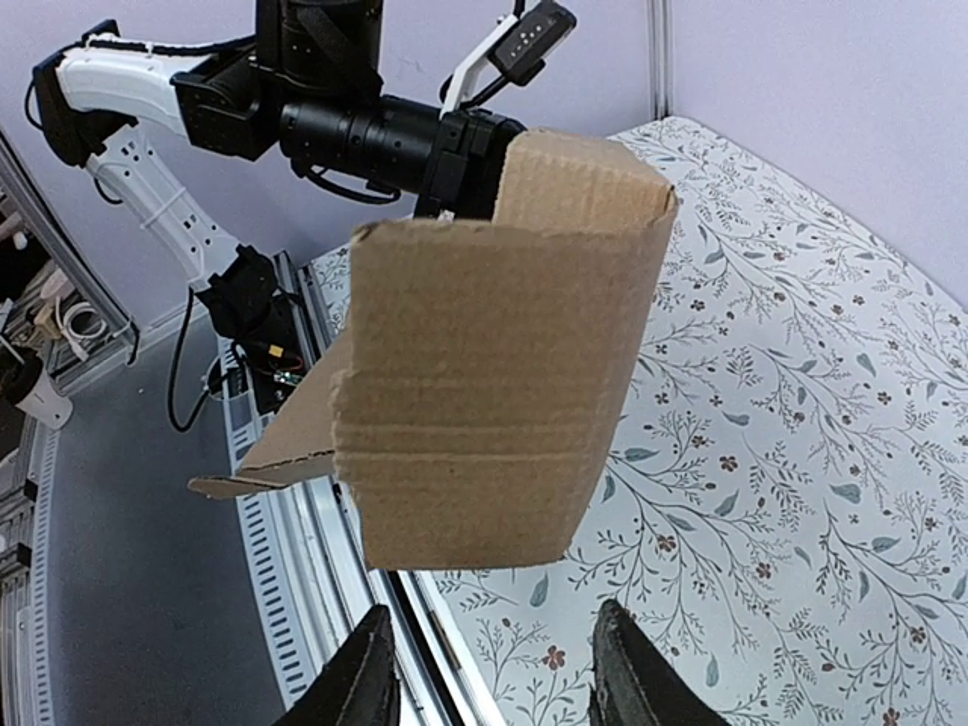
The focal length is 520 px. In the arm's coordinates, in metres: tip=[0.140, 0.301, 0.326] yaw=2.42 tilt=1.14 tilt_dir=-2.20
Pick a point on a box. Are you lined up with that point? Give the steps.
Box: at (462, 407)
Going straight down, the gripper lands at: (571, 694)
Offset right in the image ≈ 0.003 m
Offset up in the image ≈ 0.029 m
Image right, in the arm's axes = (cos(yaw), sin(yaw)) = (cos(2.42), sin(2.42)) = (-0.751, 0.661)
Image up, in the arm's axes = (-sin(yaw), cos(yaw)) = (-0.661, -0.751)
Move = offset right × image right + offset up × image up = 0.003 × (-0.751, 0.661) + 0.029 × (-0.661, -0.751) = (-0.021, -0.020) m
Target = tip + move = (0.140, 0.301) + (-0.021, -0.020) = (0.119, 0.281) m
Length of the move = √((-0.021)² + (-0.020)²) = 0.029 m
Lined up (within 0.02 m)? 0.029 ≥ 0.02, so no
